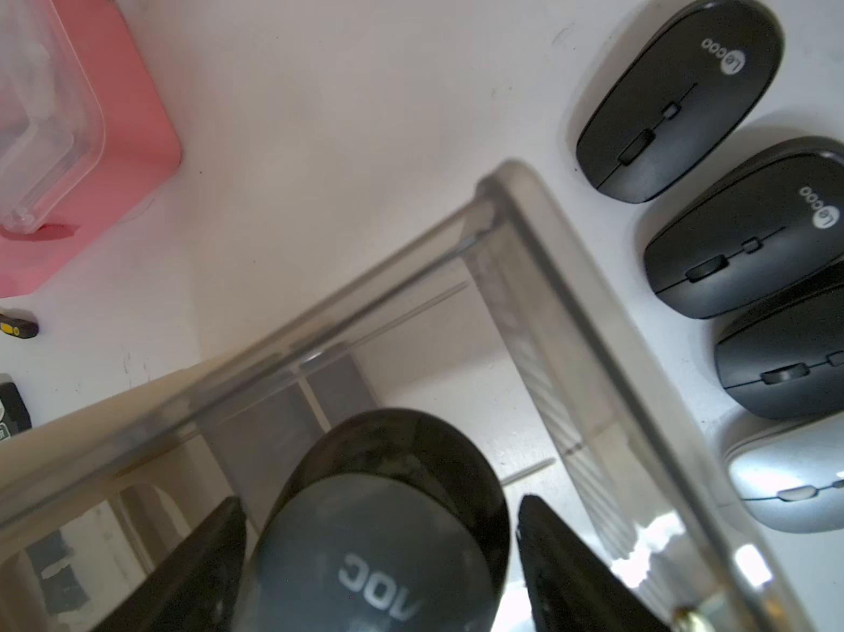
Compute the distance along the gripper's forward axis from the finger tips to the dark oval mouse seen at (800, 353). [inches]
3.6 in
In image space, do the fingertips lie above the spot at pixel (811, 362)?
No
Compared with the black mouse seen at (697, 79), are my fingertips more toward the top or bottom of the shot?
Bottom
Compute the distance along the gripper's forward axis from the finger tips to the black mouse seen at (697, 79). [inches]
5.5 in
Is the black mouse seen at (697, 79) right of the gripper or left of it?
Right
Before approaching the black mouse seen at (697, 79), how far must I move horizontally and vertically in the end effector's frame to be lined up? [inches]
Right: 6.0 in, up: 4.2 in
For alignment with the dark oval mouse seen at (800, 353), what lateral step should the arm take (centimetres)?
Right: 21.1 cm
